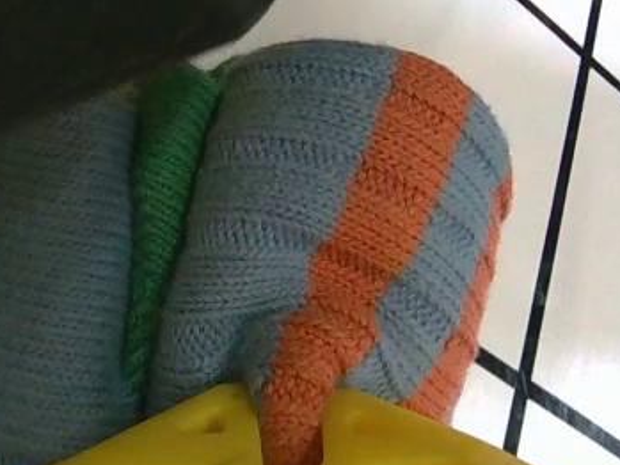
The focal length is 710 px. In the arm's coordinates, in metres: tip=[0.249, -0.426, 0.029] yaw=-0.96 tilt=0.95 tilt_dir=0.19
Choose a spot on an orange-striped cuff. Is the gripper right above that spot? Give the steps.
Orange-striped cuff: at (404, 187)
Spot straight below the gripper: (197, 431)
Offset right in the picture ≈ 0.008 m
Offset up in the picture ≈ 0.029 m
Picture right, in the arm's axes = (cos(yaw), sin(yaw)) = (cos(-0.96), sin(-0.96)) = (0.574, -0.819)
Picture up, in the arm's axes = (-sin(yaw), cos(yaw)) = (0.819, 0.574)
Move = offset right * picture right + offset up * picture up = 0.008 * (0.574, -0.819) + 0.029 * (0.819, 0.574) = (0.028, 0.010) m
New position = tip + move = (0.249, -0.426) + (0.028, 0.010) = (0.277, -0.416) m
Length of the move = sqrt(0.028^2 + 0.010^2) = 0.030 m
Lined up (within 0.02 m)? 0.030 >= 0.02, so no
